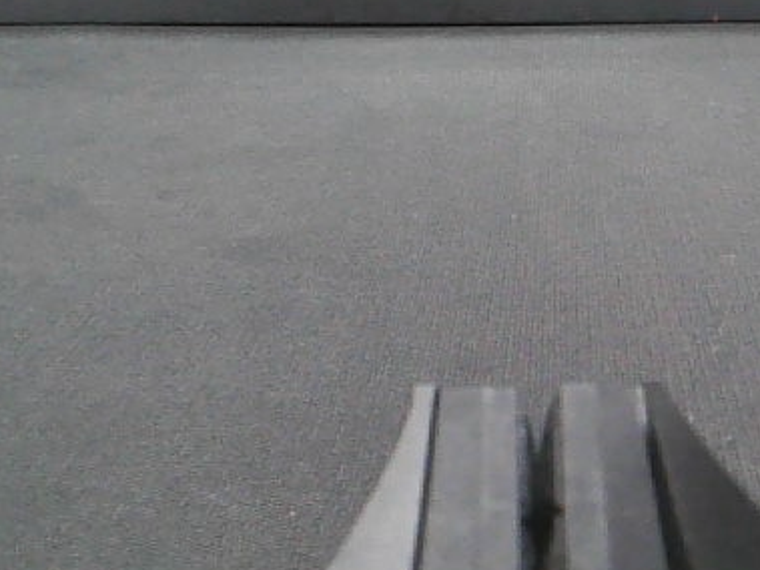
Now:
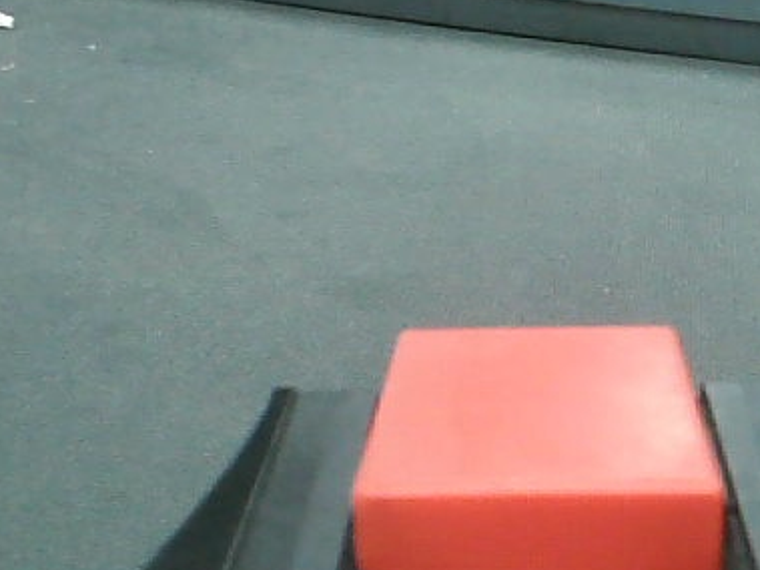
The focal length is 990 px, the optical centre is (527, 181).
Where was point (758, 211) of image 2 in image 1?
[662, 136]
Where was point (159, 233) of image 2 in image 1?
[28, 225]
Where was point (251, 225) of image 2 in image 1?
[130, 207]
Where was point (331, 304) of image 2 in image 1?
[221, 262]
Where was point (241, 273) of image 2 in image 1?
[120, 248]
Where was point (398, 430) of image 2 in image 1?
moved
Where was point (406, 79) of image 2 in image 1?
[291, 71]
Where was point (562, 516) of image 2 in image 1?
out of view
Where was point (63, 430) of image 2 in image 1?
out of view
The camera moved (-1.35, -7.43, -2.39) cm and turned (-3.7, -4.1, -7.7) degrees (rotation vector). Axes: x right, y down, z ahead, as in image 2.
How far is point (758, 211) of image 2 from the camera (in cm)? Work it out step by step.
Same point in image 1: (662, 136)
Lens distortion: small
Corrected for the turn = (662, 136) rotated by (3.7, 4.1, 7.7) degrees = (745, 95)
Disparity in y = 95 - 211 = -116 px
Pixels from centre = 95 - 181 = -86 px
Depth = (focal length × move down - pixels from centre × move ahead) / disparity = (990 × (-7.43) - (-86) × (-2.39)) / (-116) = (-7355.7 - 205.54) / (-116) = -7561.24 / (-116) = 65.2 cm
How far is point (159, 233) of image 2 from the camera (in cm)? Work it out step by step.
Same point in image 1: (28, 225)
Lens distortion: small
Corrected for the turn = (28, 225) rotated by (3.7, 4.1, 7.7) degrees = (116, 100)
Disparity in y = 100 - 233 = -133 px
Pixels from centre = 100 - 181 = -81 px
Depth = (focal length × move down - pixels from centre × move ahead) / disparity = (990 × (-7.43) - (-81) × (-2.39)) / (-133) = (-7355.7 - 193.59) / (-133) = -7549.29 / (-133) = 56.8 cm
